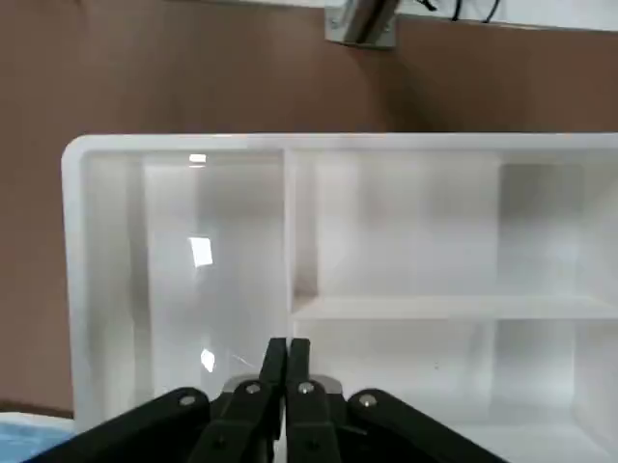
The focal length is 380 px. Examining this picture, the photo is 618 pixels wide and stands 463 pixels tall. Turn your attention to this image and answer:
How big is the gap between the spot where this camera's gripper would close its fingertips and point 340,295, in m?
0.04

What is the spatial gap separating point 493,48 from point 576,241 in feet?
1.15

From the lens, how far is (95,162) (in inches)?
6.02

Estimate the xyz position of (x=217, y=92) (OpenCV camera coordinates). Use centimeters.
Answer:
(-9.8, -15.3, 39.5)

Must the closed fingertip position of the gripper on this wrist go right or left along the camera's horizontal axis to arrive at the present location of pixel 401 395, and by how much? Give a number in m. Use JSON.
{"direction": "right", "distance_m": 0.056}

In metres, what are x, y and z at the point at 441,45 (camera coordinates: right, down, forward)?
(0.152, -0.222, 0.431)

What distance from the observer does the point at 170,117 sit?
1.270ft

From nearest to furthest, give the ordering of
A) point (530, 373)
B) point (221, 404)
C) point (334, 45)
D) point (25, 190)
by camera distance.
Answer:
point (221, 404) < point (530, 373) < point (25, 190) < point (334, 45)

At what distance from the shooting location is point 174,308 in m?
0.18

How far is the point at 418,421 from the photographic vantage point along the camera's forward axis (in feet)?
0.31

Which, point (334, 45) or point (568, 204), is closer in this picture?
point (568, 204)

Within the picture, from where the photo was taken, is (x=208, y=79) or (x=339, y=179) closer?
(x=339, y=179)

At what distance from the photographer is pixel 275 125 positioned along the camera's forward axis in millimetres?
402

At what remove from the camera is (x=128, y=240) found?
0.17 m

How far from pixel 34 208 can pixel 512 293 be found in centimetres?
41.9

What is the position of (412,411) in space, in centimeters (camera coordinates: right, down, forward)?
(2.7, 4.6, 9.9)

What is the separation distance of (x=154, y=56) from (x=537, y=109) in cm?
44.0

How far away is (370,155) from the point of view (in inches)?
7.14

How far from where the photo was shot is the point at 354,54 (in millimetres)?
416

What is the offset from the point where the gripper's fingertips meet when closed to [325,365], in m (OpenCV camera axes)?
(0.016, 0.015, 0.034)

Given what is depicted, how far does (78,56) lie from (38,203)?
15.4 cm

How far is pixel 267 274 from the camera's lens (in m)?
0.18

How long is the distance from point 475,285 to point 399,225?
51 millimetres

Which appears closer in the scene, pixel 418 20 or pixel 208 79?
pixel 208 79

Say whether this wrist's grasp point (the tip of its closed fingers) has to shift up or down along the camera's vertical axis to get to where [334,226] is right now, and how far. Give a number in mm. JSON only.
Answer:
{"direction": "up", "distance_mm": 56}

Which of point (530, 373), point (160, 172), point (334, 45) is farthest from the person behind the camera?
point (334, 45)
